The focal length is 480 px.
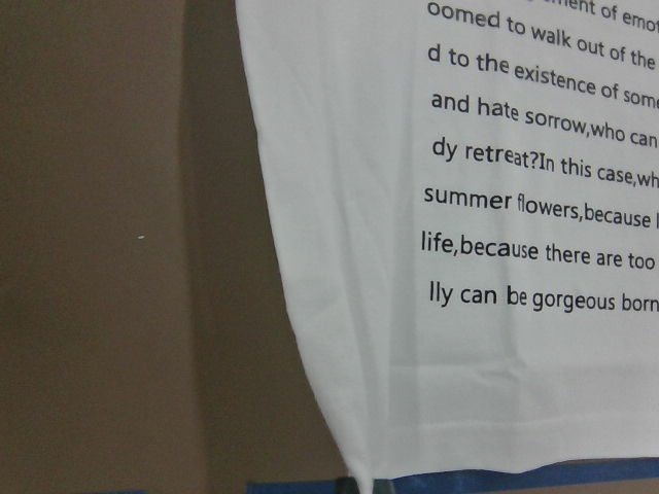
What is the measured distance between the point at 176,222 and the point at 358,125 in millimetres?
88

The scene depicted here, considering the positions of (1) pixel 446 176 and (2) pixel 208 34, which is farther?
(1) pixel 446 176

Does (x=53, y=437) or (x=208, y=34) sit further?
(x=208, y=34)

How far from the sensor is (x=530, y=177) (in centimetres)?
23.6

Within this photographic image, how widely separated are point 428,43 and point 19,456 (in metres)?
0.239

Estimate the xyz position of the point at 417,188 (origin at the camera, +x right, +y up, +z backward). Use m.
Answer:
(0.040, 0.028, -0.218)

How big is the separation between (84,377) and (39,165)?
8.1 centimetres

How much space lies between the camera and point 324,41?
208 mm

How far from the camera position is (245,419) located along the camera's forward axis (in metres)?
0.195

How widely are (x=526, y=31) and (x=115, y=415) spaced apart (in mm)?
257

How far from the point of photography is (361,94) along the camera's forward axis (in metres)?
0.212

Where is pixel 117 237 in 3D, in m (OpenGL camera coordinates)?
(-0.082, 0.005, -0.184)

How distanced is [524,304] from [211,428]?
153 mm

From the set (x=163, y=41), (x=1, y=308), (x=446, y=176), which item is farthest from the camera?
(x=446, y=176)

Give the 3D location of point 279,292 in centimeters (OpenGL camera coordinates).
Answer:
(-2.1, -1.8, -20.2)

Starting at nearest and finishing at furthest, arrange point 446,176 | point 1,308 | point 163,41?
point 1,308
point 163,41
point 446,176

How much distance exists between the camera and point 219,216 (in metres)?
0.196

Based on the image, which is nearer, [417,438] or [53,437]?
[53,437]

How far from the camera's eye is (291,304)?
0.593ft

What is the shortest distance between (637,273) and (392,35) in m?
0.176

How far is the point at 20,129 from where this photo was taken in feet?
0.581

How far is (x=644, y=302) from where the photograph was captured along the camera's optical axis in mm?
252

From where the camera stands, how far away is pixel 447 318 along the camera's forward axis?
218 mm
